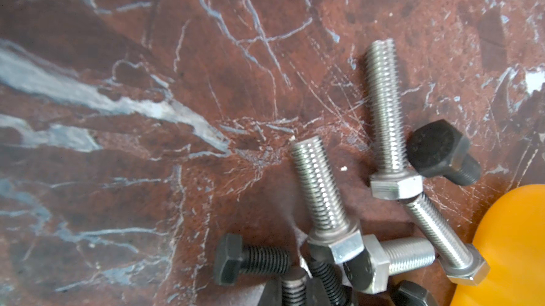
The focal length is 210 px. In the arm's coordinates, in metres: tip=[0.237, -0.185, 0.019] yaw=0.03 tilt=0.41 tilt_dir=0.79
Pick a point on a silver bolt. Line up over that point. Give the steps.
Silver bolt: at (335, 242)
Where the gripper would land: (294, 290)
Offset right in the picture ≈ 0.014 m
Offset up in the picture ≈ 0.026 m
Picture right, in the arm's axes = (cos(yaw), sin(yaw)) = (cos(0.03), sin(0.03)) = (1.000, 0.030)
Picture up, in the arm's axes = (-sin(yaw), cos(yaw)) = (-0.030, 1.000)
Move = offset right × picture right + offset up × picture up = 0.014 × (1.000, 0.030) + 0.026 × (-0.030, 1.000) = (0.013, 0.026) m
New position = tip + move = (0.237, -0.185) + (0.013, 0.026) = (0.250, -0.159) m
Distance to move = √(0.013² + 0.026²) = 0.029 m
Lined up before the move (within 0.02 m)? 0.029 ≥ 0.02, so no
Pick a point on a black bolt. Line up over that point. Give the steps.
Black bolt: at (438, 147)
Where the gripper would land: (294, 290)
Offset right in the picture ≈ 0.069 m
Offset up in the picture ≈ 0.059 m
Picture right, in the arm's axes = (cos(yaw), sin(yaw)) = (cos(0.03), sin(0.03)) = (1.000, 0.030)
Picture up, in the arm's axes = (-sin(yaw), cos(yaw)) = (-0.030, 1.000)
Move = offset right × picture right + offset up × picture up = 0.069 × (1.000, 0.030) + 0.059 × (-0.030, 1.000) = (0.067, 0.061) m
New position = tip + move = (0.237, -0.185) + (0.067, 0.061) = (0.304, -0.124) m
Distance to move = √(0.067² + 0.061²) = 0.091 m
Lined up before the move (within 0.02 m)? 0.091 ≥ 0.02, so no
